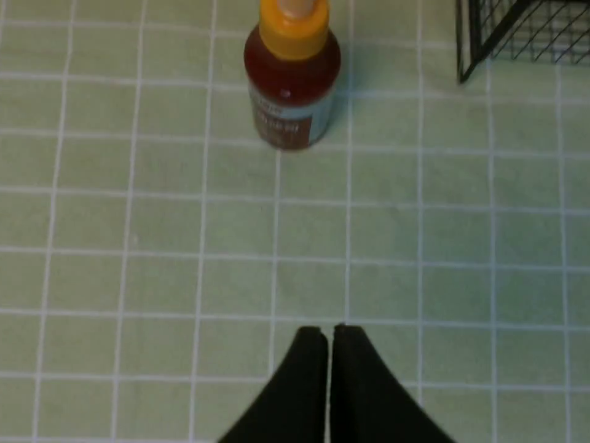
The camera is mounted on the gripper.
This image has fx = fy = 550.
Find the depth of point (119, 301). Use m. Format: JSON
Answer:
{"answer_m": 0.361}
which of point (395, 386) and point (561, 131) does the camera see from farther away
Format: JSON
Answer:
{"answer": "point (561, 131)"}
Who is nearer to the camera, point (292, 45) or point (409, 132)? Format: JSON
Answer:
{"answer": "point (292, 45)"}
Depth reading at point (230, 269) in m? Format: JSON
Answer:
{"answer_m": 0.365}
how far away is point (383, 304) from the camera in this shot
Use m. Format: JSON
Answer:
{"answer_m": 0.362}
